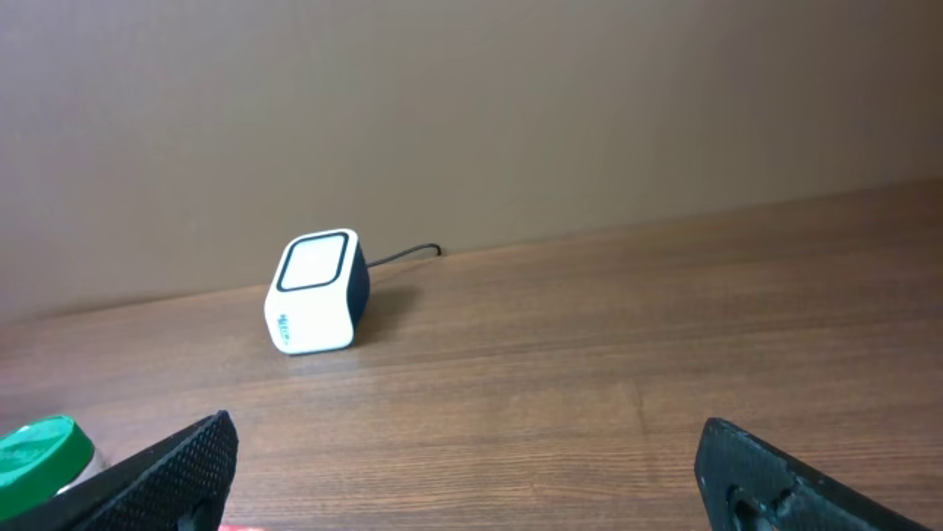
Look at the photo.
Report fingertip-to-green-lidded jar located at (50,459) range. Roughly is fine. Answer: about 329 millimetres
